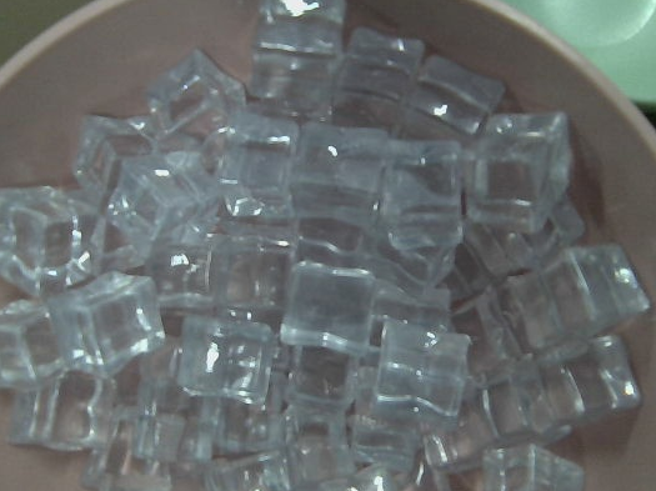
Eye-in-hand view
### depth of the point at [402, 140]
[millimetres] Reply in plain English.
Seen from the camera, the point at [402, 140] lies at a depth of 158 millimetres.

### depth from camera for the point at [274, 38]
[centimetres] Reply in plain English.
The distance between the lens and the point at [274, 38] is 14.9 centimetres.

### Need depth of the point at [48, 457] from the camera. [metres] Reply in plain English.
From where the picture was taken, the point at [48, 457] is about 0.175 metres away.

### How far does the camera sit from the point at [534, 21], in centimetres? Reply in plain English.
The depth of the point at [534, 21] is 12.9 centimetres.

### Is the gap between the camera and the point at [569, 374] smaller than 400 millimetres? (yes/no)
Yes

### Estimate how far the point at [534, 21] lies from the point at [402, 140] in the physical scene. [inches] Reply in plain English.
As the crow flies, the point at [402, 140] to the point at [534, 21] is 1.7 inches.

